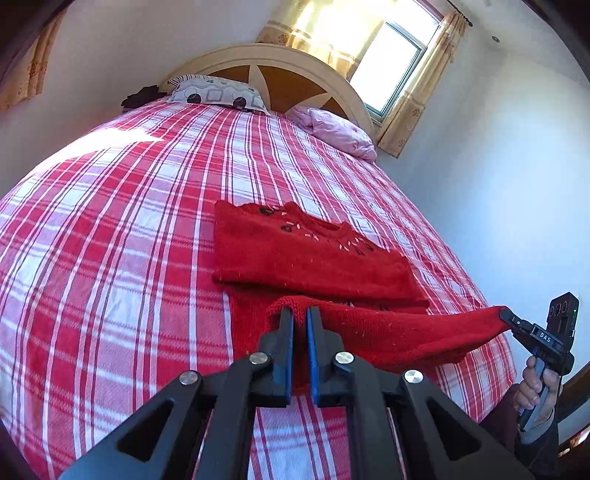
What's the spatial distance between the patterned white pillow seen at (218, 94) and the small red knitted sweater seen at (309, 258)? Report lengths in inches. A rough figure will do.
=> About 46 in apart.
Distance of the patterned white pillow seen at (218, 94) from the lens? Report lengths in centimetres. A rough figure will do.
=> Looks like 97 cm.
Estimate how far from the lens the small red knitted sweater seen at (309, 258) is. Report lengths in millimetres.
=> That's 363 mm.
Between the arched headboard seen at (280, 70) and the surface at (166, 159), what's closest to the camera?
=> The surface at (166, 159) is in front.
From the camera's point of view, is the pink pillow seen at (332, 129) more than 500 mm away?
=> yes
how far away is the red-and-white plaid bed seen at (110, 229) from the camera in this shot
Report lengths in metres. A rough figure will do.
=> About 0.25 m from the camera.
